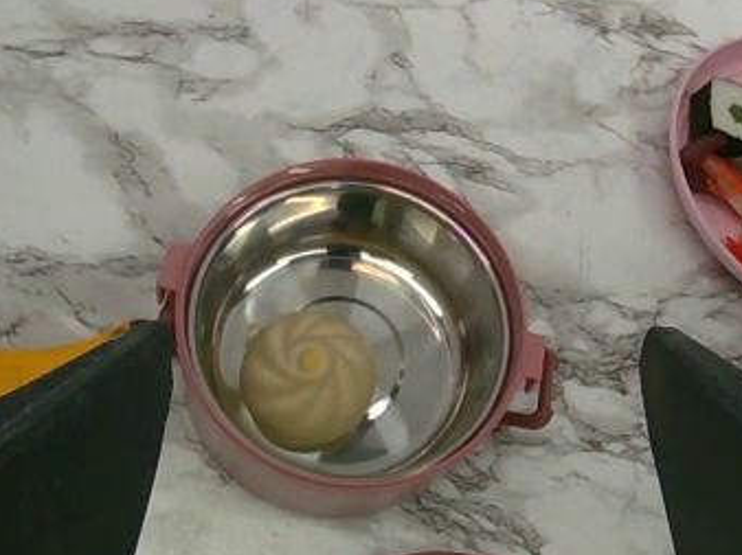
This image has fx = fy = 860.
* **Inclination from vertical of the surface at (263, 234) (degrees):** 13
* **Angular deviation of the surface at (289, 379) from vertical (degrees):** 68
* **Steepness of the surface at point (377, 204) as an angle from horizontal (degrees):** 68
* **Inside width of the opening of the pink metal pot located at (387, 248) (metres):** 0.136
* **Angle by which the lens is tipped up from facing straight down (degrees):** 25
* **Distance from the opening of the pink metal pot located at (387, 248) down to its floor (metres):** 0.061
